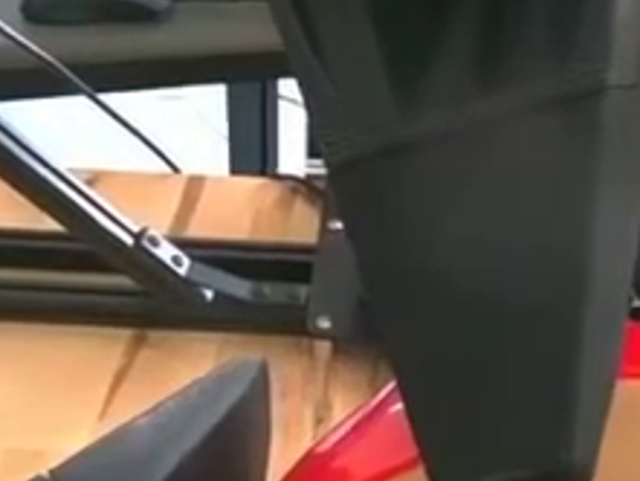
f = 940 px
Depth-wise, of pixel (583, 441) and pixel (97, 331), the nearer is pixel (583, 441).
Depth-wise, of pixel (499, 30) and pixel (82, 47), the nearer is pixel (499, 30).
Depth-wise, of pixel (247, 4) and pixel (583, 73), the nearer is pixel (583, 73).
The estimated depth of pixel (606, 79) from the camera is 8.1cm.
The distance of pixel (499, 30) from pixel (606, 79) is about 1.4cm.
